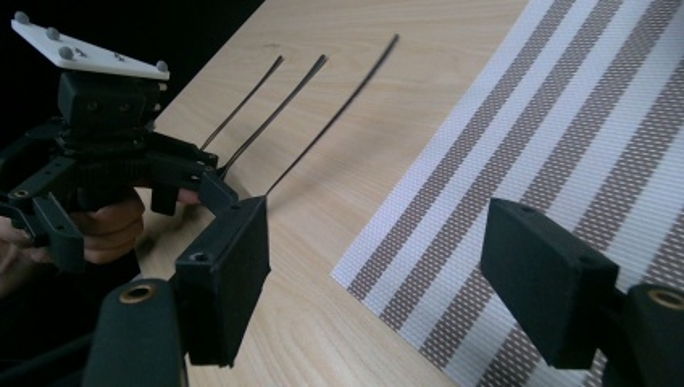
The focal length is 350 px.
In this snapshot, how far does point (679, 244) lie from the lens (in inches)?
4.17

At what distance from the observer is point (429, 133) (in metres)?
0.193

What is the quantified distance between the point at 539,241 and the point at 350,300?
0.102m

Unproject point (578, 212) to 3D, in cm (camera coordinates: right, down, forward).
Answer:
(8.6, 0.7, 12.7)

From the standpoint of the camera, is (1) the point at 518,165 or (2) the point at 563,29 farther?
(2) the point at 563,29

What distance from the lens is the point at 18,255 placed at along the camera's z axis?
28.5 centimetres

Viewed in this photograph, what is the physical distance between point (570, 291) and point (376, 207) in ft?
0.403

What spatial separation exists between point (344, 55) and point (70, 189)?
0.225 meters

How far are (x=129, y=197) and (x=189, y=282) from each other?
0.777 ft

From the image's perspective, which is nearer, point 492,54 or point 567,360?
point 567,360

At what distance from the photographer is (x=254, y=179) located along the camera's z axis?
0.271m

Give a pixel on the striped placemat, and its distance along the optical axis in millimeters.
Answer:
(565, 121), 150 millimeters

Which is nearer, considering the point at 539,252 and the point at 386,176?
the point at 539,252

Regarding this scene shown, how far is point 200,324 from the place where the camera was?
6.7 centimetres

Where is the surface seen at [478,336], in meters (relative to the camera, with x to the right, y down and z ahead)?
(0.048, 0.050, 0.122)

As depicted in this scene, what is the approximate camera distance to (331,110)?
0.871ft

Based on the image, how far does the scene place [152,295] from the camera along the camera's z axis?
0.205ft

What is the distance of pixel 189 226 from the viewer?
0.285m
